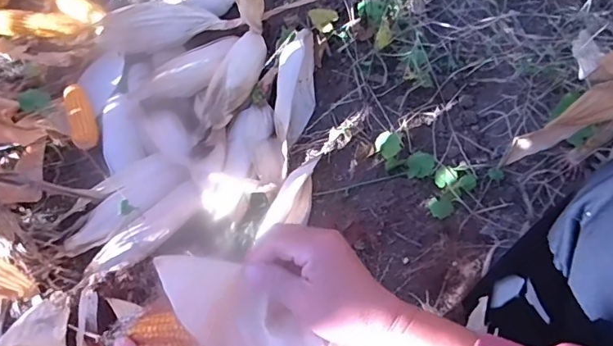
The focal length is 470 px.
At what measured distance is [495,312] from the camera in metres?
0.592

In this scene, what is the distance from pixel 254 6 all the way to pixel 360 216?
1.269 ft

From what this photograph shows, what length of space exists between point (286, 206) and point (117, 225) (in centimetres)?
27.0

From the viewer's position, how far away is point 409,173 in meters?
0.750

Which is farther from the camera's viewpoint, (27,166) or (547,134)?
(27,166)

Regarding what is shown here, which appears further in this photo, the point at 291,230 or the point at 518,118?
the point at 518,118

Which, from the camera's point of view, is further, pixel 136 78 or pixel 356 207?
pixel 136 78

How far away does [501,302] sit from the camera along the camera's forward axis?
0.589m

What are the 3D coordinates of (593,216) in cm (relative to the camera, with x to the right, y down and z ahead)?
(23.4, 3.6, 37.7)

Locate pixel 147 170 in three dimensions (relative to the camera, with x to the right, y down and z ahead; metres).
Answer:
(-0.274, -0.004, 0.808)

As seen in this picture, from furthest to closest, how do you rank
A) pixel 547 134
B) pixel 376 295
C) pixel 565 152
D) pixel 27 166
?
pixel 27 166
pixel 565 152
pixel 547 134
pixel 376 295

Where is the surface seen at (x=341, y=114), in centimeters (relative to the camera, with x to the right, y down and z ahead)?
(6.1, -10.2, 80.3)

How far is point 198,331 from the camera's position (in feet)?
1.143

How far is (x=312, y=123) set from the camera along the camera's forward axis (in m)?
0.823

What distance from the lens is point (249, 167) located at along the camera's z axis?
0.784 metres

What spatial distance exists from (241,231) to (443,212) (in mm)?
337

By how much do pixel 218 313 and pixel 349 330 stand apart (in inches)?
3.90

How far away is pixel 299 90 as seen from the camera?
833 millimetres

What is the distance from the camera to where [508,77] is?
77.4 cm

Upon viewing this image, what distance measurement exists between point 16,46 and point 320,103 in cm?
68.1

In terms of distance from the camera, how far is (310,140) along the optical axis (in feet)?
2.667

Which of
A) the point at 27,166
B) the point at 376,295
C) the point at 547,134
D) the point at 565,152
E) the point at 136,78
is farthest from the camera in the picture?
the point at 136,78

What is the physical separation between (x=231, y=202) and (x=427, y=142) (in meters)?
0.344
